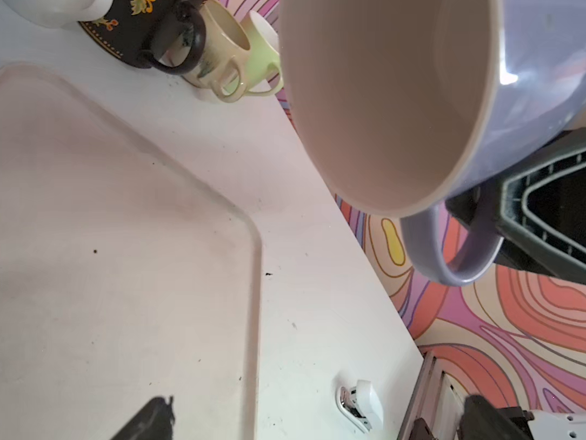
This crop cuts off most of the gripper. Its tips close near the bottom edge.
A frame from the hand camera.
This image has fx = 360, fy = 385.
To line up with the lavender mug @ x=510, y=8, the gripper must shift right.
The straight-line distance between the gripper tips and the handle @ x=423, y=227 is 6.5 cm.
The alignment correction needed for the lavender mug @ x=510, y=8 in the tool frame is 4.0 cm to the right and 8.9 cm up.
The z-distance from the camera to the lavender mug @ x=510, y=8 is 7.3 cm.
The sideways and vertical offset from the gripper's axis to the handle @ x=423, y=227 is 3.7 cm to the right and 2.9 cm up.
